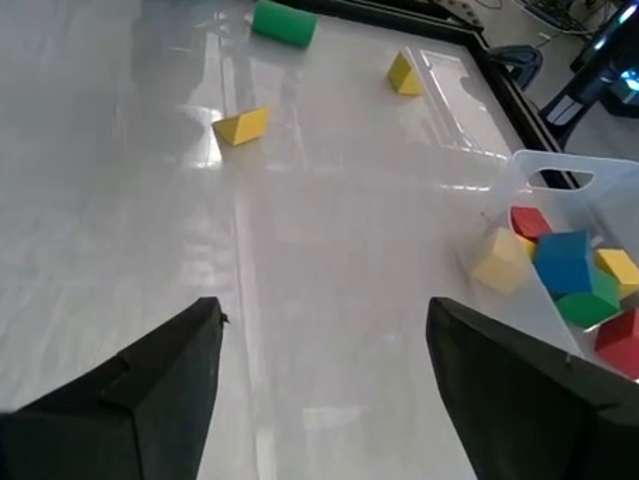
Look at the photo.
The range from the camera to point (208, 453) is 21.9 centimeters.
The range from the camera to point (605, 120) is 268.3 centimeters.
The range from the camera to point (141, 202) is 29.5 centimeters.
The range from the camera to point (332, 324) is 28.9 centimeters.
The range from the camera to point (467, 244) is 37.2 centimeters.
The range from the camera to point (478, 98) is 53.0 centimeters.
